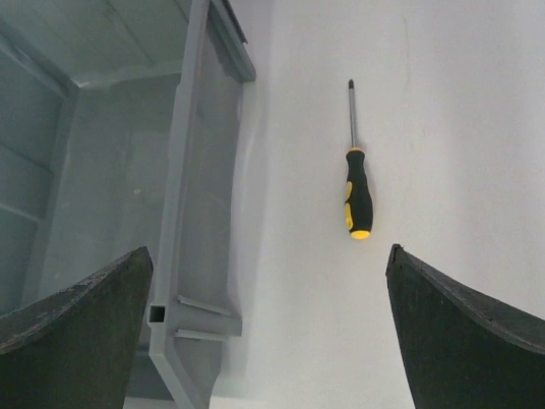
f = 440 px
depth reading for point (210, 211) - 17.3 inches
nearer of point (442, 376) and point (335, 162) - point (442, 376)
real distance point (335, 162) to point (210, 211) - 6.2 inches
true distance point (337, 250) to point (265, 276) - 3.2 inches
